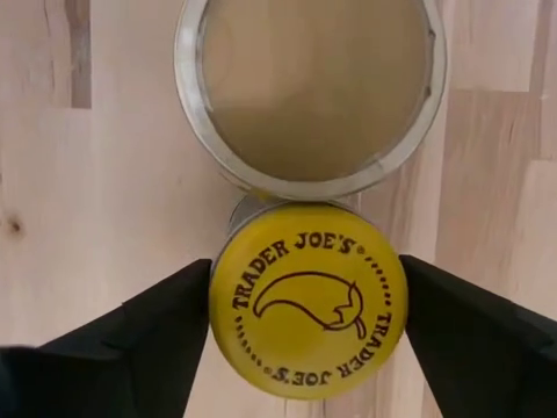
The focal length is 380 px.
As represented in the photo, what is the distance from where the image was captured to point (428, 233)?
0.203 meters

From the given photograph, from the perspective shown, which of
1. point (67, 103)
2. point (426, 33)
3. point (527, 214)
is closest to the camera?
point (426, 33)

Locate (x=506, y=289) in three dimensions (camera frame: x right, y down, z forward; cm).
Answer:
(12.7, 4.5, 21.0)

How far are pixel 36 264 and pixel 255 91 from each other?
0.550ft

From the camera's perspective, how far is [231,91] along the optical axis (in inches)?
3.09

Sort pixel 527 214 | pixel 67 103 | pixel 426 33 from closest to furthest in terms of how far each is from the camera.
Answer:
pixel 426 33, pixel 67 103, pixel 527 214

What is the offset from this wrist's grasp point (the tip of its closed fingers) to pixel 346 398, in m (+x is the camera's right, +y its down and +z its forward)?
(0.030, 0.086, 0.100)

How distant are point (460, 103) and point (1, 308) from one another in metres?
0.258

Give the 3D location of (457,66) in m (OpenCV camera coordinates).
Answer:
(0.092, -0.073, 0.194)

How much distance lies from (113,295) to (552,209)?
241 mm

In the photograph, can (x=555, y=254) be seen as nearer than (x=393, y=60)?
No

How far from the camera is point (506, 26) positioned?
7.62 inches

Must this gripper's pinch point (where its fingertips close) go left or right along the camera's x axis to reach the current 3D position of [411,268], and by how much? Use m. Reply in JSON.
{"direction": "right", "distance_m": 0.026}

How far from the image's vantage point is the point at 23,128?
17.9cm

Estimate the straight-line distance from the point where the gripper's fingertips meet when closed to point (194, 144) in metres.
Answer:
0.106

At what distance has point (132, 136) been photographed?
184 millimetres

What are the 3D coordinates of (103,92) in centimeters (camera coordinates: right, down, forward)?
(-8.5, -5.6, 18.0)

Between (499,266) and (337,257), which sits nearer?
(337,257)

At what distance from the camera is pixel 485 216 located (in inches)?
8.04

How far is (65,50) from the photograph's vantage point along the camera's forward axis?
176 mm

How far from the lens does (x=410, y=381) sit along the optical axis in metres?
0.212

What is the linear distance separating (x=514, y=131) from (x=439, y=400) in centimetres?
16.9

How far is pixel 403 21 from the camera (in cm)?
8.0

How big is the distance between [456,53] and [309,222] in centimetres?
16.0

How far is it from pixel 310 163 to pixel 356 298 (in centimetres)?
3.3

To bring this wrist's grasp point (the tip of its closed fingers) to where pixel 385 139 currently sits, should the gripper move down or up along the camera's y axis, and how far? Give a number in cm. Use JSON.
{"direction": "up", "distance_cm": 3.5}
